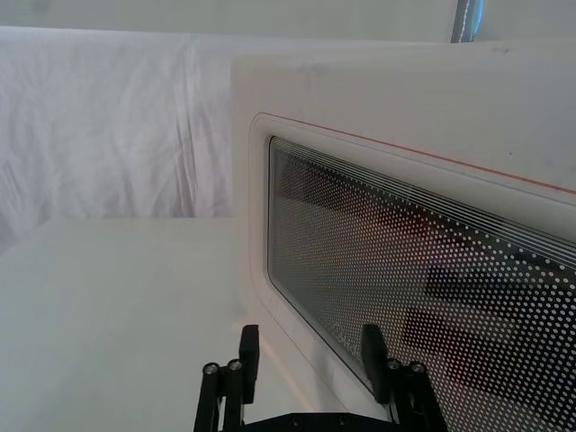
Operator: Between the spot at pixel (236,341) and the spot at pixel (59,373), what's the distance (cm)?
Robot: About 16 cm.
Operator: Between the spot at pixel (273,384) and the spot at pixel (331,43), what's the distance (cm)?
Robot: About 56 cm.
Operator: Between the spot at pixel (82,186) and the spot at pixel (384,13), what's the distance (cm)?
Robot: About 76 cm.
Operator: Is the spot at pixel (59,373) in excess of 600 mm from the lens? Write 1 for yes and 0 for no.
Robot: 0
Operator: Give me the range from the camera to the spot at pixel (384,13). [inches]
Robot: About 33 in.
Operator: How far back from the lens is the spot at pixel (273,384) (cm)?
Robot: About 31 cm.
